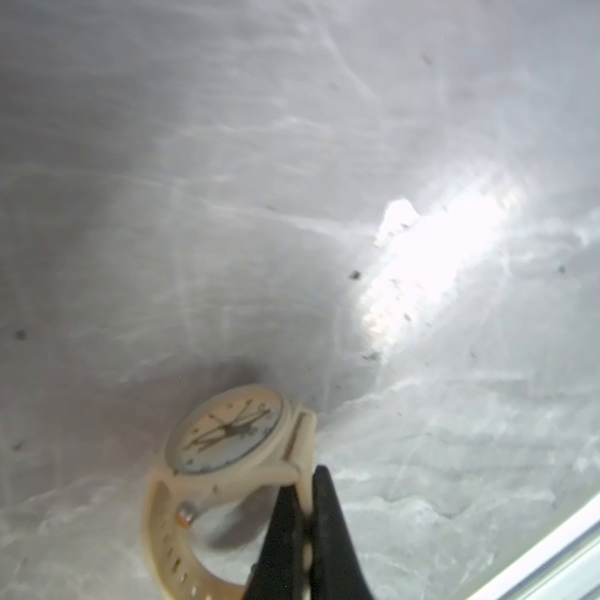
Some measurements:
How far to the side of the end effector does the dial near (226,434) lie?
0.9 inches to the left, roughly.
